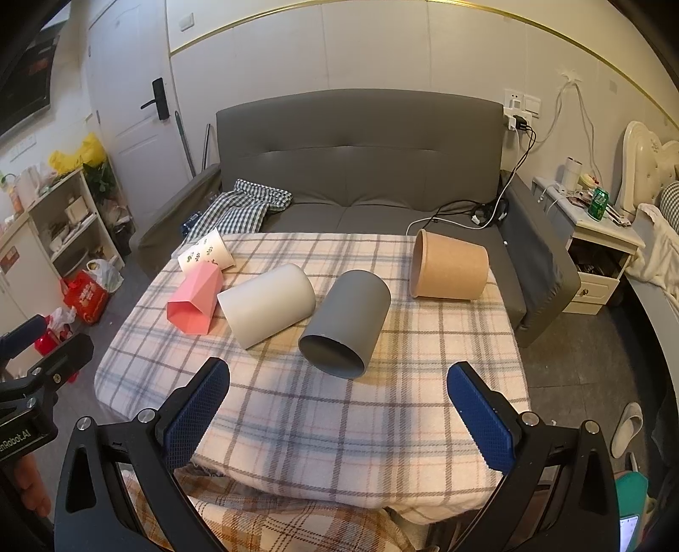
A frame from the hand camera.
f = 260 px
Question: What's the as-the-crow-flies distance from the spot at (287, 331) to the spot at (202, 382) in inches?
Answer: 9.2 inches

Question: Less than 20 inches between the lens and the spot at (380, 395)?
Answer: yes

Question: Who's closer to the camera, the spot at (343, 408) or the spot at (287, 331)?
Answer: the spot at (343, 408)

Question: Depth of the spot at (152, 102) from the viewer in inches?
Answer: 34.3 inches

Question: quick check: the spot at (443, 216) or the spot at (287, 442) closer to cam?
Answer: the spot at (287, 442)

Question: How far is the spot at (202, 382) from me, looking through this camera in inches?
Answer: 3.2 inches

